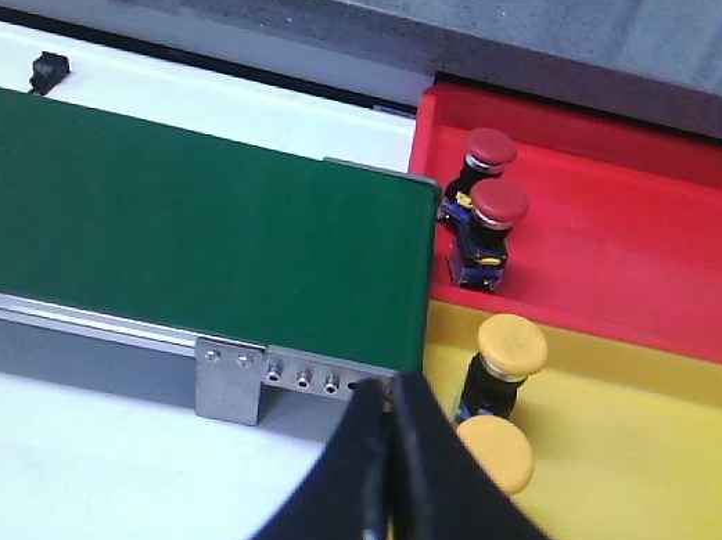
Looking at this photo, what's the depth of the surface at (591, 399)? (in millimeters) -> Roughly 426 mm from the viewpoint.
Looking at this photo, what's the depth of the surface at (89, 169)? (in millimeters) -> Roughly 394 mm from the viewpoint.
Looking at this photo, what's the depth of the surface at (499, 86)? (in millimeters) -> Roughly 579 mm from the viewpoint.
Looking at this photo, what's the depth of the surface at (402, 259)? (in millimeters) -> Roughly 388 mm from the viewpoint.
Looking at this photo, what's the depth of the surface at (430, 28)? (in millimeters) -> Roughly 535 mm from the viewpoint.
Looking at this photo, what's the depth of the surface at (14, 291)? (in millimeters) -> Roughly 333 mm from the viewpoint.
